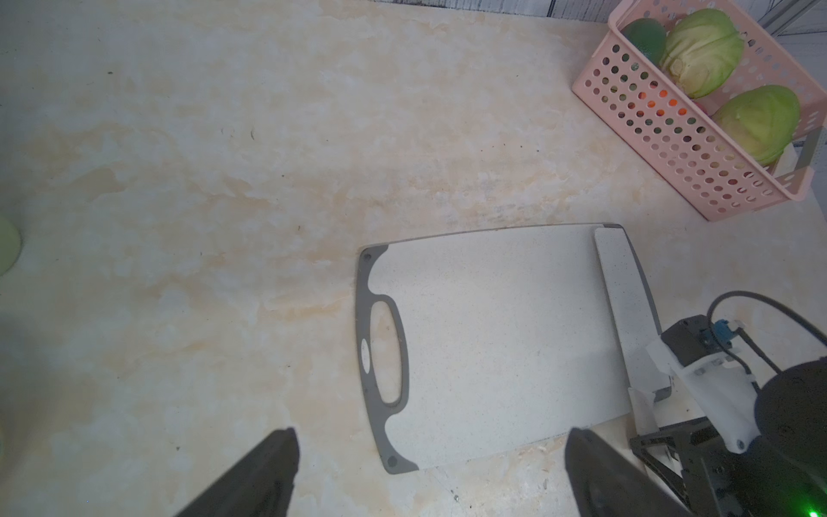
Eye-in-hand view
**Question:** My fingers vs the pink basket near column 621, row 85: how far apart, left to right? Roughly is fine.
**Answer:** 25 centimetres to the right, approximately.

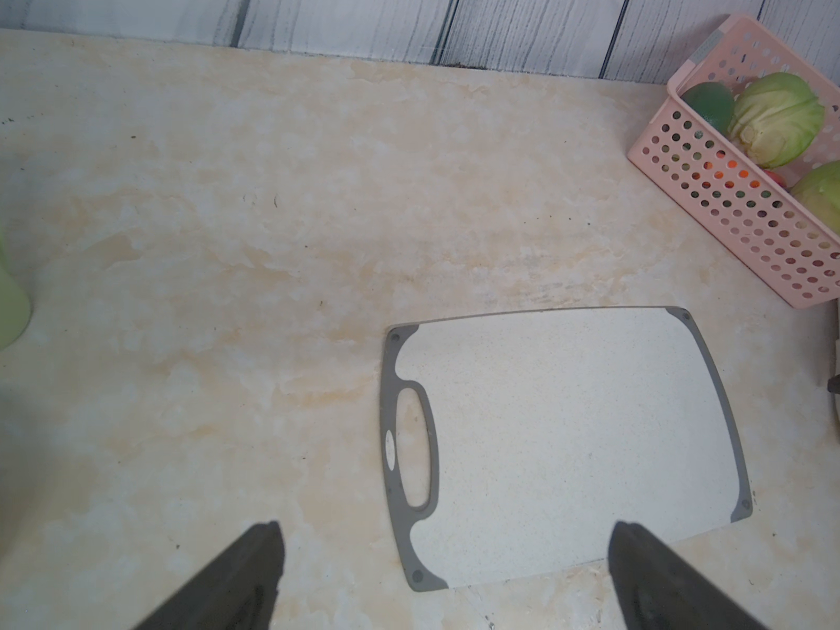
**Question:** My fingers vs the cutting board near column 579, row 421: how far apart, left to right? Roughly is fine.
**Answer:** 13 centimetres to the right, approximately.

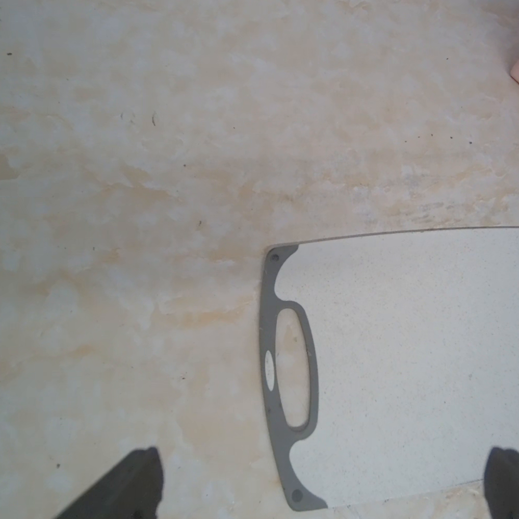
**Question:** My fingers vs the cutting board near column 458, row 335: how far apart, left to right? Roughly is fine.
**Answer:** 14 centimetres to the right, approximately.

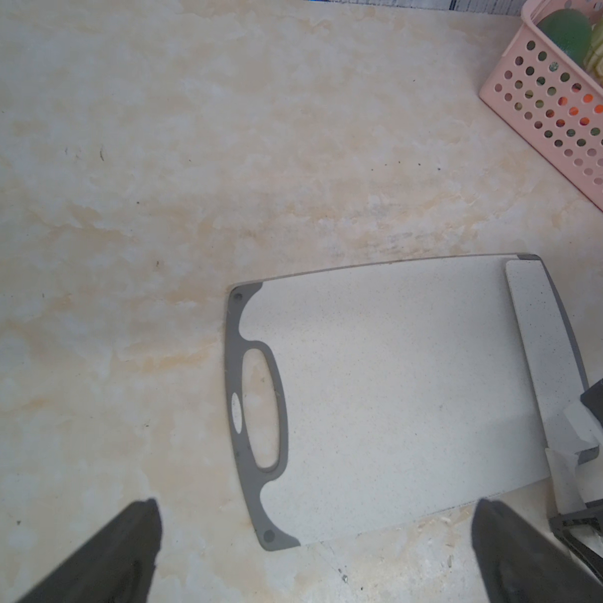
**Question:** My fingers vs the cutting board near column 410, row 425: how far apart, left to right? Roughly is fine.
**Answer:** 9 centimetres to the right, approximately.

